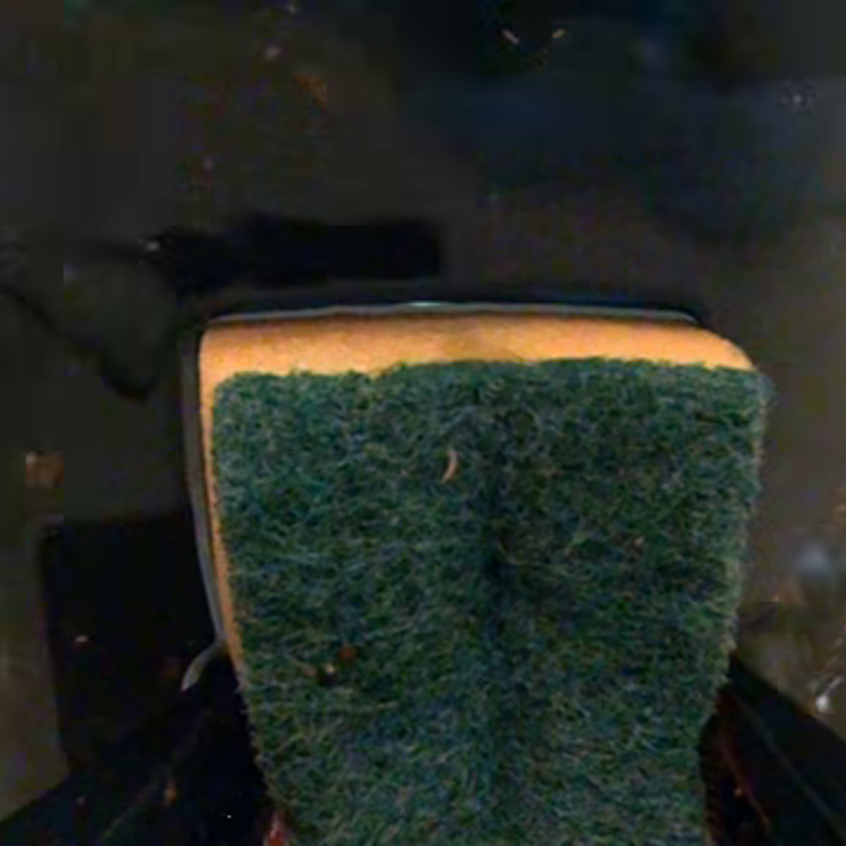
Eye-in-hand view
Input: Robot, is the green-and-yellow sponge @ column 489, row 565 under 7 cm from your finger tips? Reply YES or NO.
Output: YES
